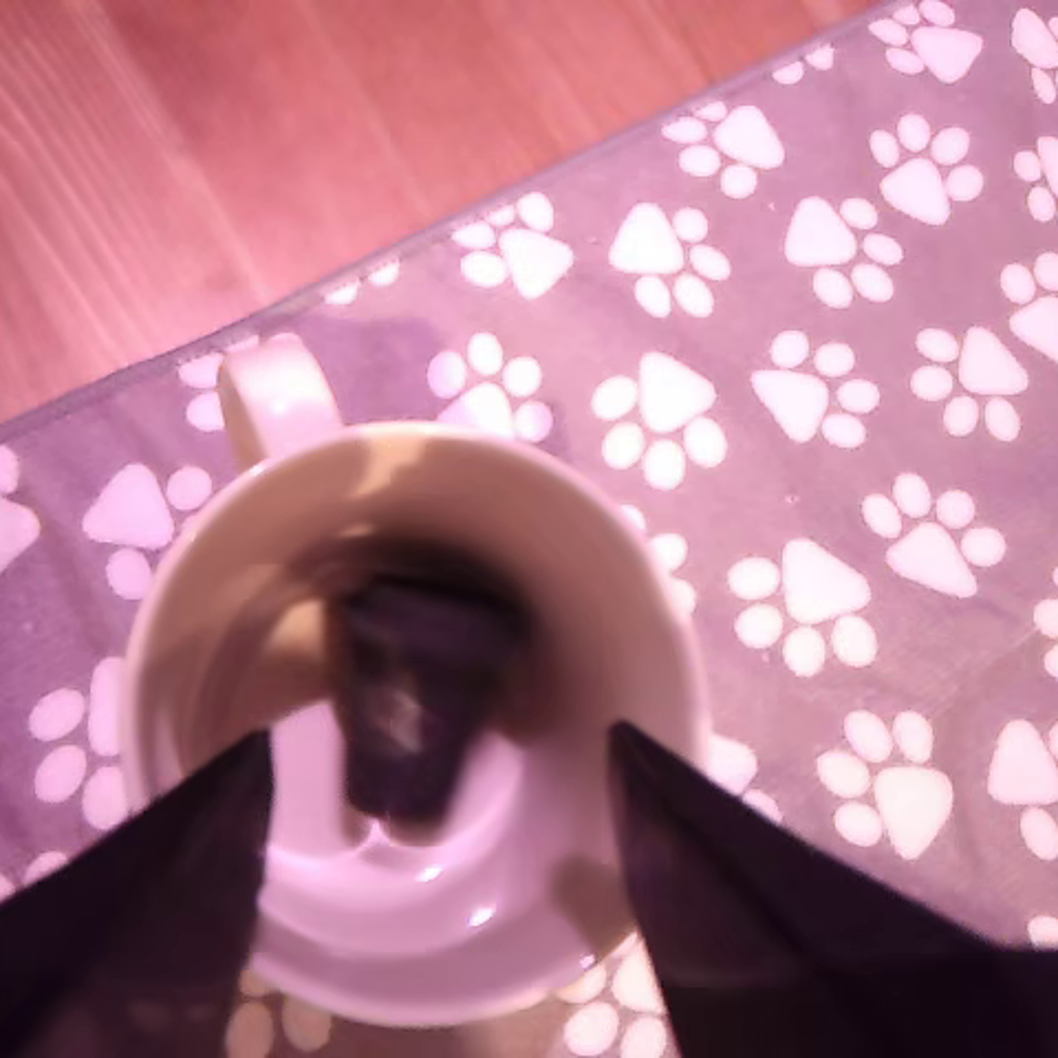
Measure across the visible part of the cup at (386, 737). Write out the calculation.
Actual size: about 8.0 cm
Edge pixels: (278, 986), (514, 444)
Apparent size = sqrt((514 - 278)^2 + (986 - 444)^2) = 591 px
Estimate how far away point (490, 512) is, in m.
0.16
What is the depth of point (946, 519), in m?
0.24
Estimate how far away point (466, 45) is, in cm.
26.7
